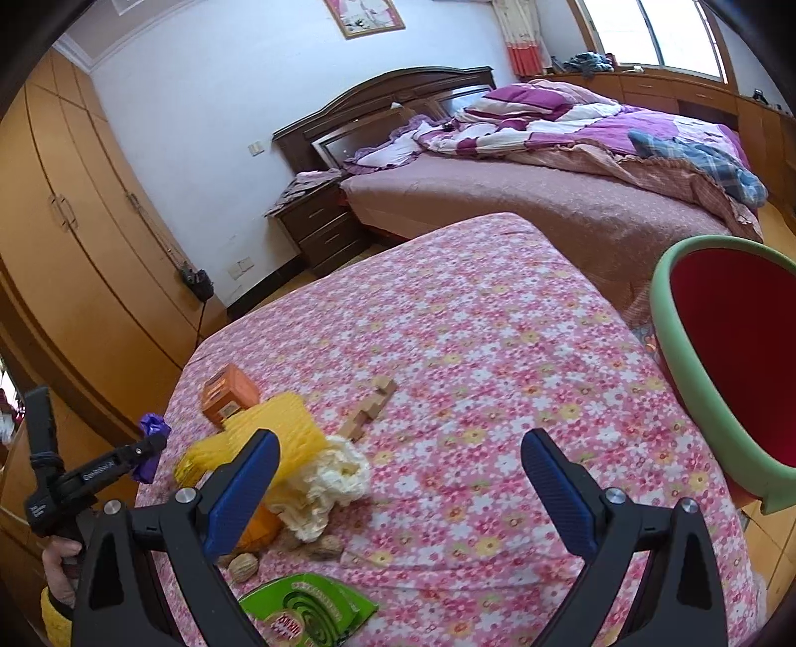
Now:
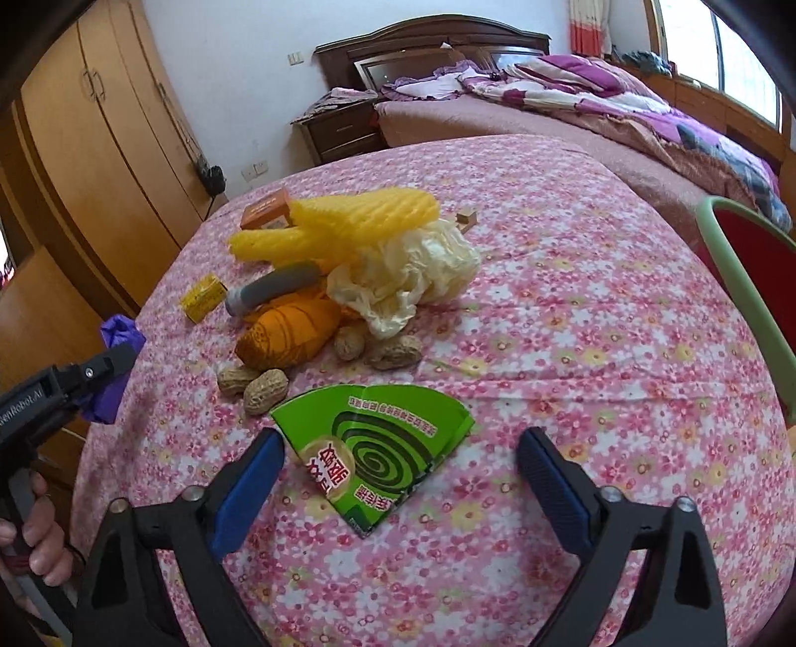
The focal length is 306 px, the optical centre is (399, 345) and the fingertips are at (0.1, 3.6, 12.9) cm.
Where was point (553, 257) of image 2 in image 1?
[464, 429]
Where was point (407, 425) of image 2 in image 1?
[327, 609]
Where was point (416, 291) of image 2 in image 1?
[324, 508]
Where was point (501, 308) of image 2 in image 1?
[406, 502]
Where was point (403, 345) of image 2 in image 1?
[323, 546]
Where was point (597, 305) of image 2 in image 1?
[501, 486]
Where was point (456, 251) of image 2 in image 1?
[348, 472]
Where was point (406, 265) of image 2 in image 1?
[310, 491]
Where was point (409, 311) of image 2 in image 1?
[323, 522]
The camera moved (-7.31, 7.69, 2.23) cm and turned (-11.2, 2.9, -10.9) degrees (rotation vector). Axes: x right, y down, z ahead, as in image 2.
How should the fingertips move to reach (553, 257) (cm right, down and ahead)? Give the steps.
In image 1: (464, 429)
Lens distortion: too large to triangulate
Depth by eye ≈ 17.0 cm
Right of the camera ≈ 9.7 cm
Down from the camera ≈ -5.6 cm
From the fingertips = (right, down, depth) - fingertips = (9.7, -5.6, 17.0) - (0.1, 3.6, 12.9) = (9.6, -9.2, 4.1) cm
Between the fingers? no
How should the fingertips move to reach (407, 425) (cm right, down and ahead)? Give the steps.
In image 1: (327, 609)
Lens distortion: too large to triangulate
Depth by eye ≈ 11.7 cm
Right of the camera = (x - centre x) × depth / focal length = (407 - 399) × 11.7 / 306 = 0.3 cm
Down from the camera = (y - centre y) × depth / focal length = (425 - 345) × 11.7 / 306 = 3.1 cm
From the fingertips = (right, down, depth) - fingertips = (0.3, 3.1, 11.7) - (0.1, 3.6, 12.9) = (0.2, -0.5, -1.2) cm
Between the fingers? yes
